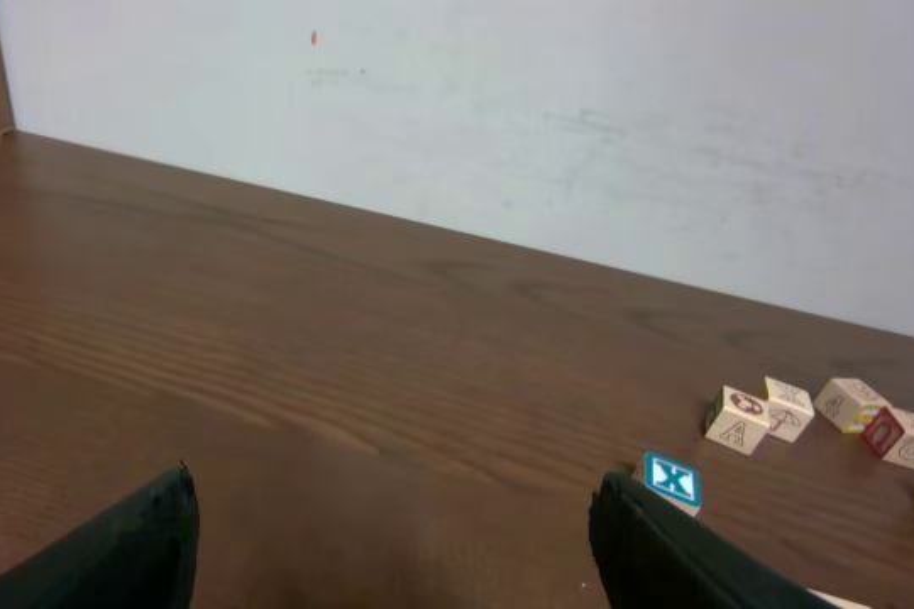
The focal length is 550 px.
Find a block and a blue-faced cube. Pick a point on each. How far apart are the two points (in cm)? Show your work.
Block: at (737, 420), depth ≈ 36.8 cm
Blue-faced cube: at (672, 479), depth ≈ 30.2 cm
Gap across the image ≈ 8.0 cm
Depth gap = 36.8 − 30.2 = 6.6 cm
Total distance = √(gap across the image² + depth gap²) = √(8.0² + 6.6²) = 10.4 cm
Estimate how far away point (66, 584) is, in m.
0.061
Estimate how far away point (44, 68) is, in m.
0.618
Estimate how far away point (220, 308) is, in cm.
42.3
